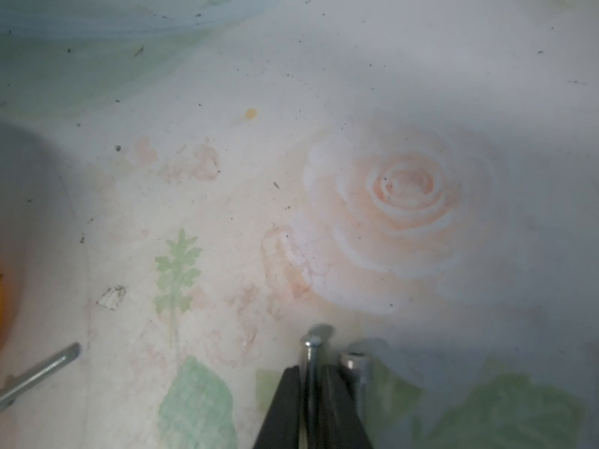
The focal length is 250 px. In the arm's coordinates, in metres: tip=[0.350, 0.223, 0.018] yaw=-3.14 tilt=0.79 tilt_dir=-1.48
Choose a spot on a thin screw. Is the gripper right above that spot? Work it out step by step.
Thin screw: at (62, 359)
Where the gripper would land: (306, 374)
Gap right in the image ≈ -0.106 m
Gap up in the image ≈ 0.003 m
Image right, in the arm's axes = (cos(yaw), sin(yaw)) = (cos(-3.14), sin(-3.14)) = (-1.000, -0.002)
Image up, in the arm's axes = (-sin(yaw), cos(yaw)) = (0.002, -1.000)
Move = gap right × image right + gap up × image up = -0.106 × (-1.000, -0.002) + 0.003 × (0.002, -1.000) = (0.106, -0.003) m
Target = tip + move = (0.350, 0.223) + (0.106, -0.003) = (0.456, 0.220) m
Length of the move = √(0.106² + (-0.003)²) = 0.106 m
Lined up (within 0.02 m)? 0.106 ≥ 0.02, so no
